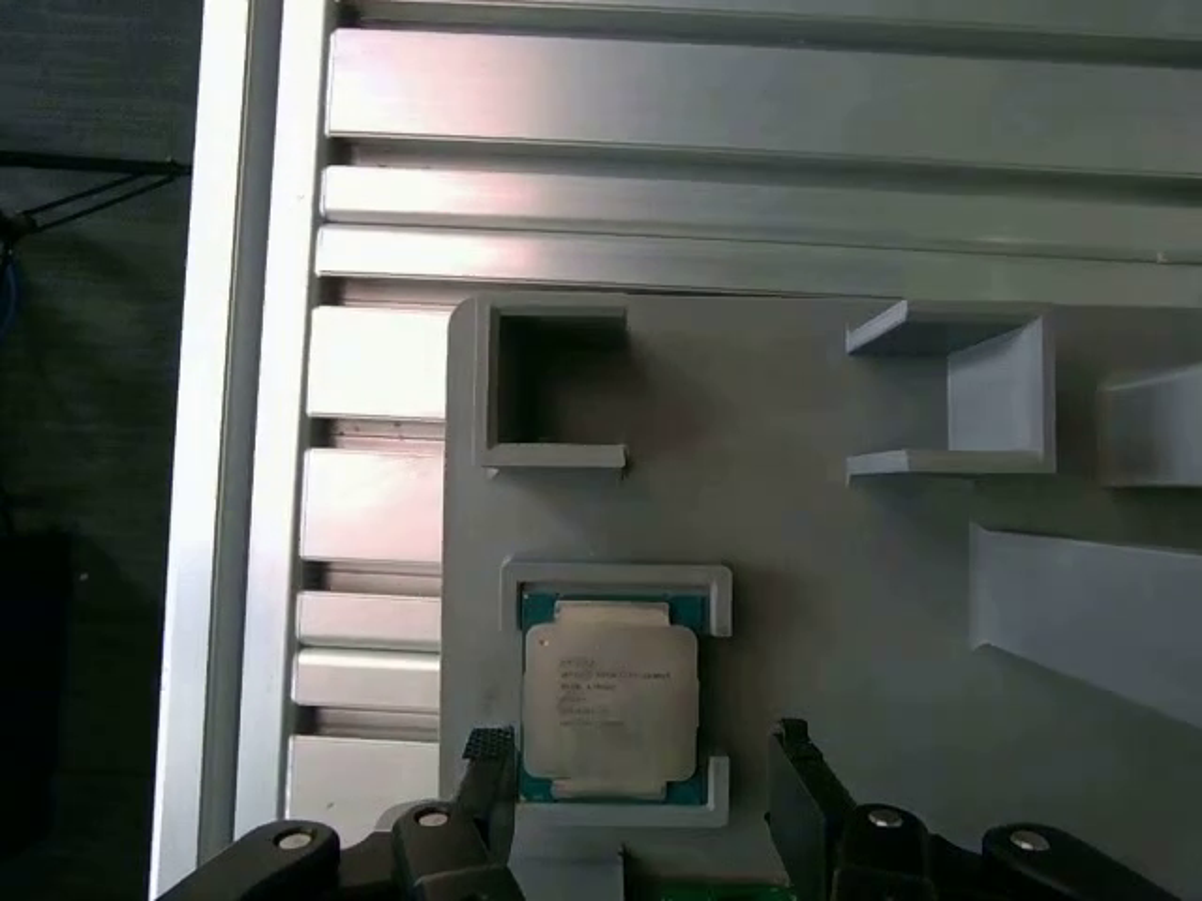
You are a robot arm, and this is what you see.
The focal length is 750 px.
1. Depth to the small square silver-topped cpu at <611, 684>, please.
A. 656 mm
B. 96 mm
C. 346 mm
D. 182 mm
D
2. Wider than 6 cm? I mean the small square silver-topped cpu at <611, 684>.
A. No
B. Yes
A
